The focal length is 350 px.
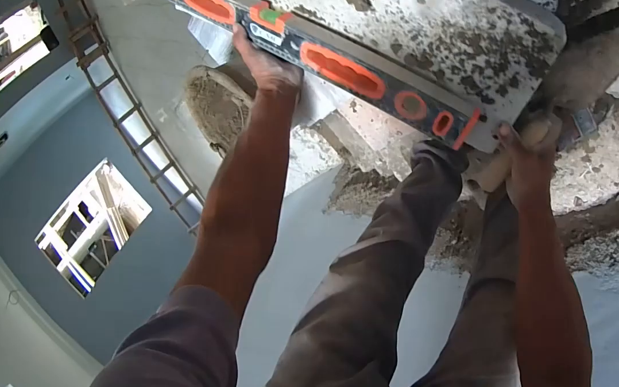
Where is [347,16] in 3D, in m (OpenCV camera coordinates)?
(0.039, -0.221, 0.402)

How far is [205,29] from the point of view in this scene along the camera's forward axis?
0.82 meters

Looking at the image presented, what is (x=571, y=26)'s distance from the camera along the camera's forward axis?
32.1cm

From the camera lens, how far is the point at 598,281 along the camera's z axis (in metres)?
0.51

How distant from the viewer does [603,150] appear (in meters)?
0.56

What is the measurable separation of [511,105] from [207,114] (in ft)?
2.16

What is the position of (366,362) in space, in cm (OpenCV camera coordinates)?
(6.5, 23.9, 45.3)

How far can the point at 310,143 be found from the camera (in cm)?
296.4

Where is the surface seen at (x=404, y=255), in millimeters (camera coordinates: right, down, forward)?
(157, 107, 578)

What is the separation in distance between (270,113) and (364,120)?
1.246 ft

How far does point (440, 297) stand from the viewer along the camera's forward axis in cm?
83.6

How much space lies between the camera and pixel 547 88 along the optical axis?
34.8cm

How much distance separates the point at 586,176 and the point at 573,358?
560 millimetres

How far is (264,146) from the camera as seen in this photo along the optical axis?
0.40 meters

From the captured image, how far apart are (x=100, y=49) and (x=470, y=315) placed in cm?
572.6

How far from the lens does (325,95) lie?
2.432ft
